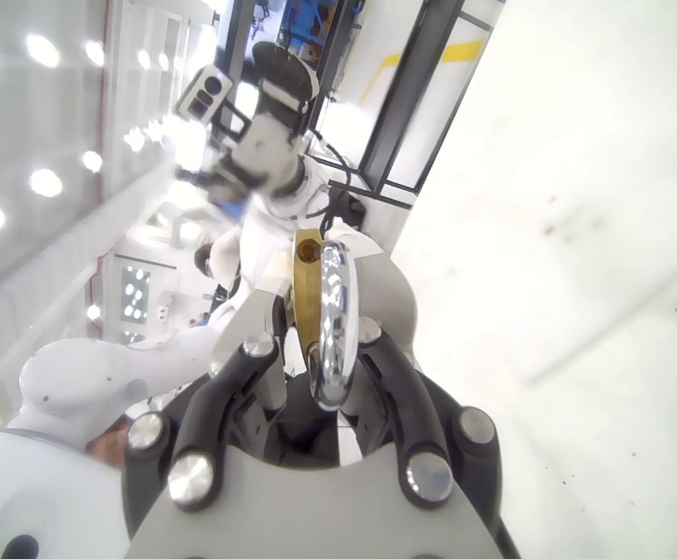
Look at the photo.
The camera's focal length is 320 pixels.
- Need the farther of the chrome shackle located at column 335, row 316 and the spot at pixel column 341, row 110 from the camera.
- That would be the spot at pixel column 341, row 110.
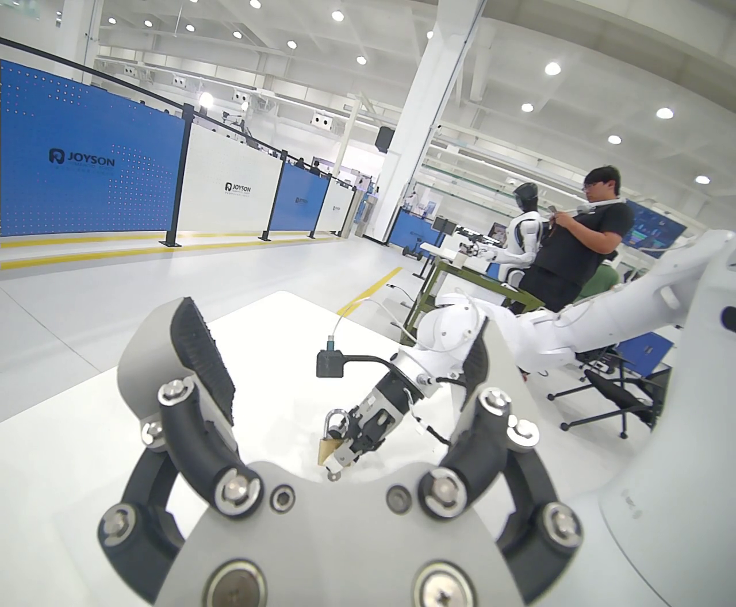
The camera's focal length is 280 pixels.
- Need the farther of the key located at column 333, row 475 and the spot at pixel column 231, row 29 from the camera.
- That would be the spot at pixel column 231, row 29.
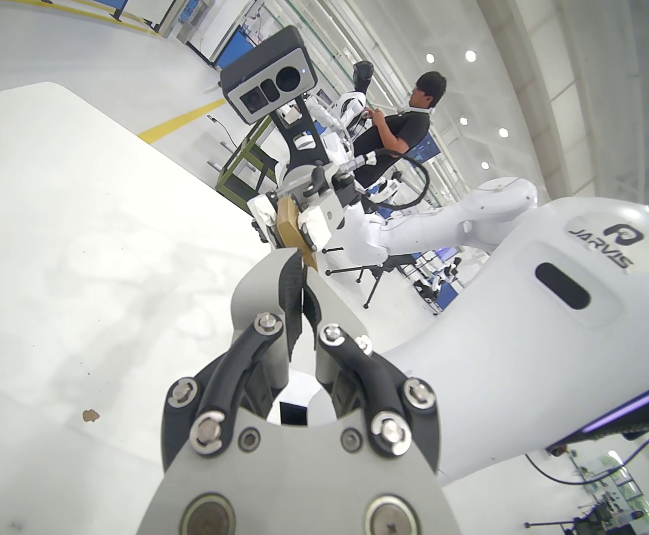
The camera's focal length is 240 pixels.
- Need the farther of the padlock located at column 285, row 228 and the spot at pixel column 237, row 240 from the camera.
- That would be the spot at pixel column 237, row 240.
